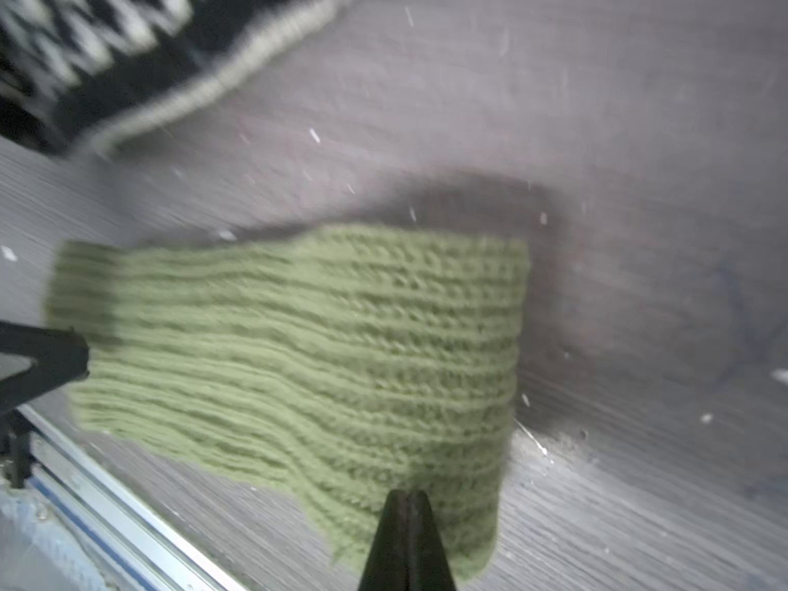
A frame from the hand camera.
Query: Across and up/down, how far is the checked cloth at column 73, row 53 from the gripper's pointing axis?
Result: Left: 5.2 in / up: 4.4 in
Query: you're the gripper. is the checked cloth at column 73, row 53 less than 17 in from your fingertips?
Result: Yes
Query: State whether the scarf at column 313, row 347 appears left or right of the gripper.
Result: Left
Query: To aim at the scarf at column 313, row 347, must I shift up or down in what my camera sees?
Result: Up
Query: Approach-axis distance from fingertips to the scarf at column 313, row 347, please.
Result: 1.2 in
